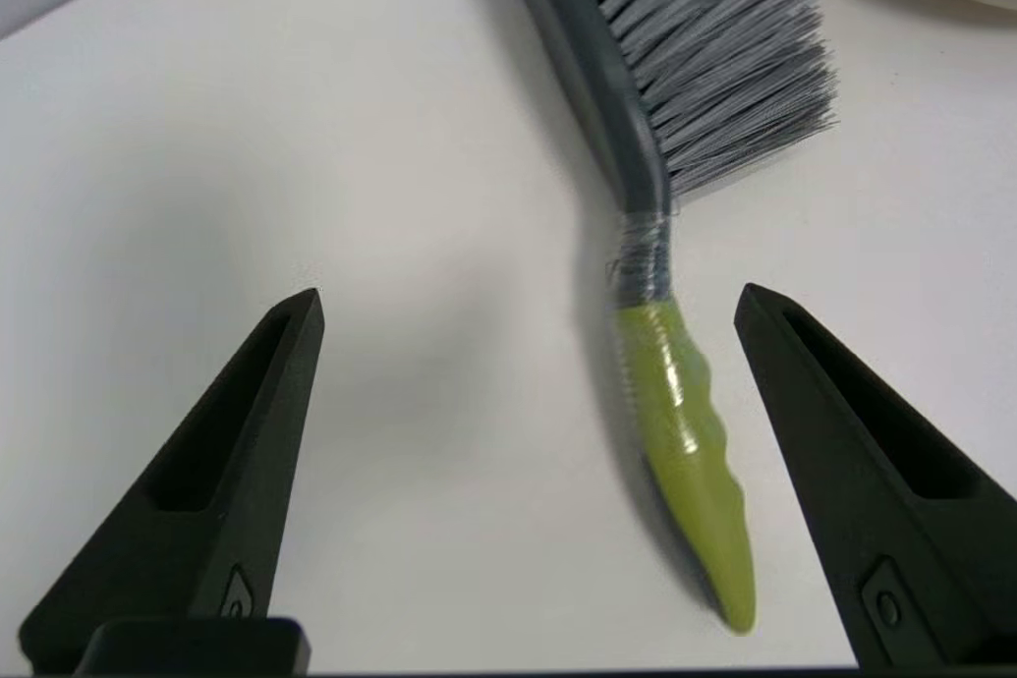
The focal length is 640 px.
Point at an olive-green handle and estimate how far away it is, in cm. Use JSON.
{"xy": [669, 377], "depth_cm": 20.4}
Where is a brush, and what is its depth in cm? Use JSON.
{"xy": [687, 53], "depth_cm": 20.2}
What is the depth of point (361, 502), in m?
0.246
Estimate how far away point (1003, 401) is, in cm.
22.5
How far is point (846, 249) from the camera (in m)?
0.233
